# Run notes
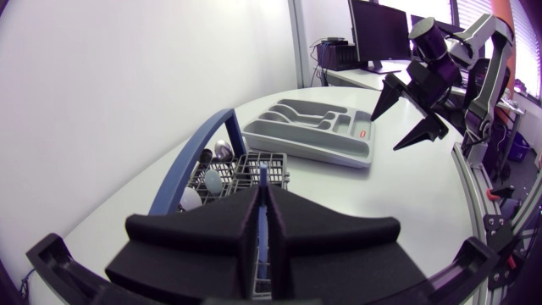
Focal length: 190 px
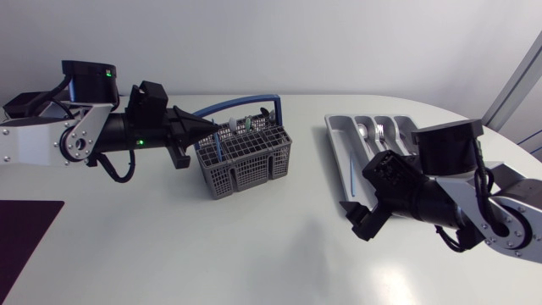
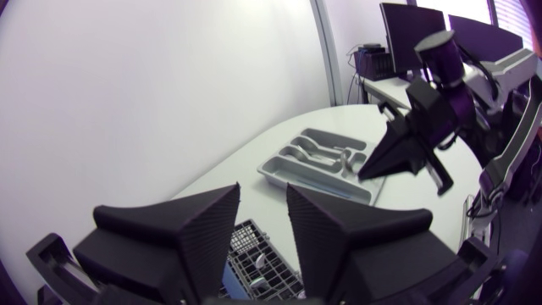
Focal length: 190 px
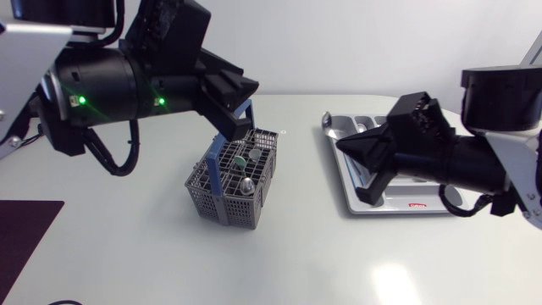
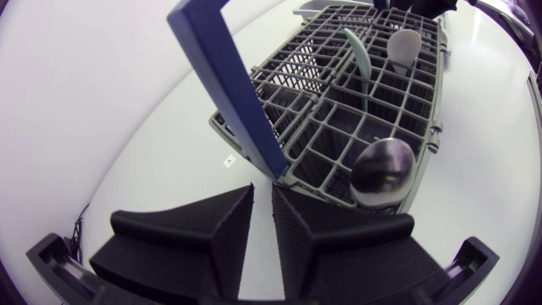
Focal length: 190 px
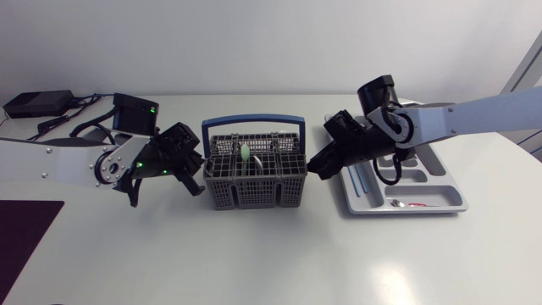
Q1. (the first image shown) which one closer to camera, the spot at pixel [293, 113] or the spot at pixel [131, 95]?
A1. the spot at pixel [131, 95]

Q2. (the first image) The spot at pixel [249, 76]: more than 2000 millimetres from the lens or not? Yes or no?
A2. no

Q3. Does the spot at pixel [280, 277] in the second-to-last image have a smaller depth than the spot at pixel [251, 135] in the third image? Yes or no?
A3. yes

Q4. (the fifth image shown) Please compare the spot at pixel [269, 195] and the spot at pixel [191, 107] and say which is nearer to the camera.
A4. the spot at pixel [269, 195]

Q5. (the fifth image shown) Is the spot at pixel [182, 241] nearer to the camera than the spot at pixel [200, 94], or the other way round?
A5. the spot at pixel [182, 241]

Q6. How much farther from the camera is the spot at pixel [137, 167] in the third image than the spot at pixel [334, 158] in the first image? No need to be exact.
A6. 147 millimetres

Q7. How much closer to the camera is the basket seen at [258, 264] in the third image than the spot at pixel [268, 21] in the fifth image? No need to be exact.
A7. 285 millimetres

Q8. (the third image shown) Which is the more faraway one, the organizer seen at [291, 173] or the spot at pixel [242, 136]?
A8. the spot at pixel [242, 136]

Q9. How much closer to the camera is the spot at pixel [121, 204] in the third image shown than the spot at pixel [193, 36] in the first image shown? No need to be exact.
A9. 98 millimetres

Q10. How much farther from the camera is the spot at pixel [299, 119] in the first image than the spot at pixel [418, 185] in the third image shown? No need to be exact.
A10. 246 millimetres

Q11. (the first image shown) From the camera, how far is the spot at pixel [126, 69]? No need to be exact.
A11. 440 millimetres

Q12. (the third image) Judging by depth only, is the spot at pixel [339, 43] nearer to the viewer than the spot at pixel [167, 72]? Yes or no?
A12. no

